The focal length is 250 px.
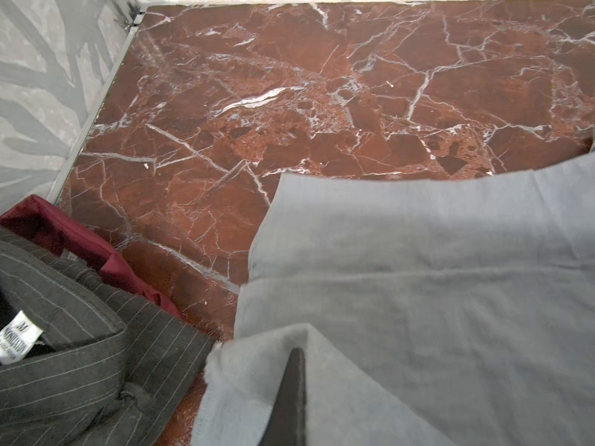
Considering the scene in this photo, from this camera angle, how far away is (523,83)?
0.980 feet

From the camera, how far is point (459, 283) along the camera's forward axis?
22.6 centimetres

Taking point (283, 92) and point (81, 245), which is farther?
point (283, 92)

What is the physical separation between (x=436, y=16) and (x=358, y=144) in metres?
0.240

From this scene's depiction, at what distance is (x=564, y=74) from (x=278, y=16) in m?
0.394

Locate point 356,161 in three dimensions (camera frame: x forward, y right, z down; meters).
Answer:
(0.287, 0.069, -0.066)

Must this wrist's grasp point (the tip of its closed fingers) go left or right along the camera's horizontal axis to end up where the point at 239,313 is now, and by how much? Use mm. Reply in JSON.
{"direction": "left", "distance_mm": 58}

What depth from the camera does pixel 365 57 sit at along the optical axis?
1.120 feet

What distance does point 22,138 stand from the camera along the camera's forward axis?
0.348 metres

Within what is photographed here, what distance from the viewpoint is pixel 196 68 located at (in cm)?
36.8

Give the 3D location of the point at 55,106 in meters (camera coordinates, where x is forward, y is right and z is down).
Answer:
(0.381, -0.353, -0.159)

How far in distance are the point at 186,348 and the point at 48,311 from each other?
100 millimetres

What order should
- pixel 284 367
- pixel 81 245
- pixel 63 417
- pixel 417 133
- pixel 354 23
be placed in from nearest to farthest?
1. pixel 284 367
2. pixel 63 417
3. pixel 81 245
4. pixel 417 133
5. pixel 354 23

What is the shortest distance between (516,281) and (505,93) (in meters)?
0.221

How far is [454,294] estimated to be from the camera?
0.735 feet

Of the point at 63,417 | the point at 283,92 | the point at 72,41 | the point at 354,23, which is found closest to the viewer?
the point at 63,417

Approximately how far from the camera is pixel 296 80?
34.0cm

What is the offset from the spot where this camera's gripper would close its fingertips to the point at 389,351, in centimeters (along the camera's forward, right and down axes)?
(12.1, 7.7, 5.4)

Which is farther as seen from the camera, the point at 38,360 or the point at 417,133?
the point at 417,133

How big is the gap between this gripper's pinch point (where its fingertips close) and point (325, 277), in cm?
15.2

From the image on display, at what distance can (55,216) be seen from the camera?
0.252 meters

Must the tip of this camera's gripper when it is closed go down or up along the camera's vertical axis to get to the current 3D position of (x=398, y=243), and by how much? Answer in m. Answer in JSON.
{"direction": "up", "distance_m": 0.031}

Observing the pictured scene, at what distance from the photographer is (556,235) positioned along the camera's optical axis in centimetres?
22.9

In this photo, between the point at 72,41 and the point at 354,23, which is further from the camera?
the point at 72,41

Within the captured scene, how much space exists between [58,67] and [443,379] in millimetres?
605

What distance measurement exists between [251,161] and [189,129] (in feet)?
0.324

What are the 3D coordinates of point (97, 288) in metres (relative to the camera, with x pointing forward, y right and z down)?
(0.205, -0.158, 0.048)
